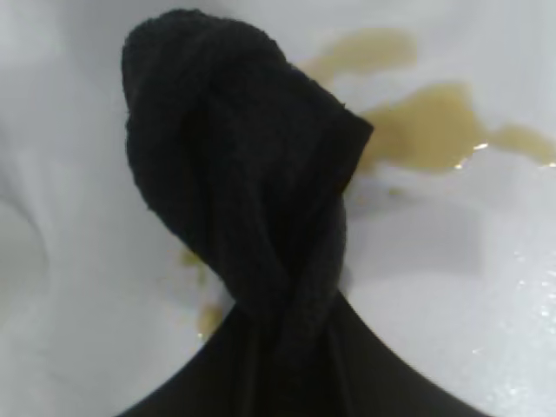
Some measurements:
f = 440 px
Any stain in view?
yep
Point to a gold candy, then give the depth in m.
gold candy not visible
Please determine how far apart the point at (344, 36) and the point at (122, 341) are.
approximately 0.137 meters
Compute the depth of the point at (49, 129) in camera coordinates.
approximately 0.166 meters
